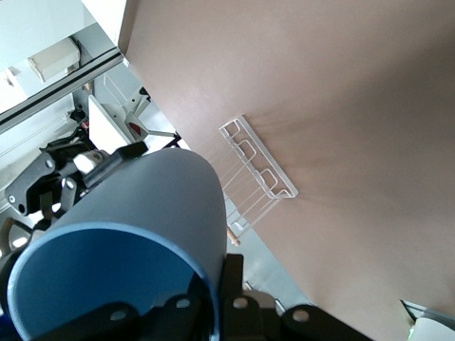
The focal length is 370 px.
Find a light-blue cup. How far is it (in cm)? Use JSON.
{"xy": [132, 244], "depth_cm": 20.5}
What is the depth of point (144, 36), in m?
0.971
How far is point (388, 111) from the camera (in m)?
0.497
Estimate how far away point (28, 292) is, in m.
0.135
